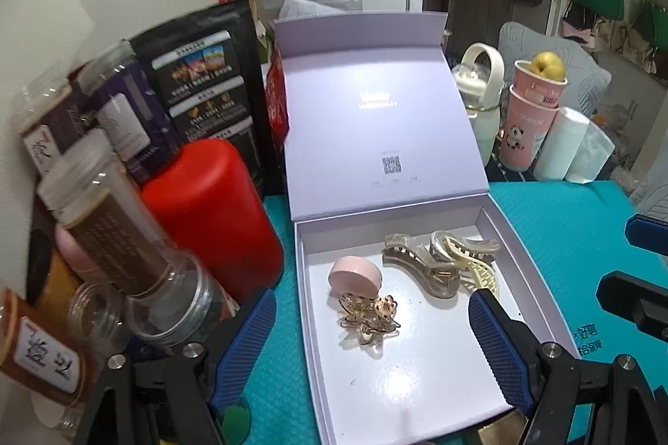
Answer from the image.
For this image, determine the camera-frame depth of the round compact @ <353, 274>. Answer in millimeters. 259 mm
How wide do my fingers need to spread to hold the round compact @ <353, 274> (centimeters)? 4.8 cm
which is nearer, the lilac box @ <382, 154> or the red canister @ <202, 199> the red canister
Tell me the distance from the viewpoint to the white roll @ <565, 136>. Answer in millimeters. 374 mm
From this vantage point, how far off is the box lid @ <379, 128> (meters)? 0.323 m
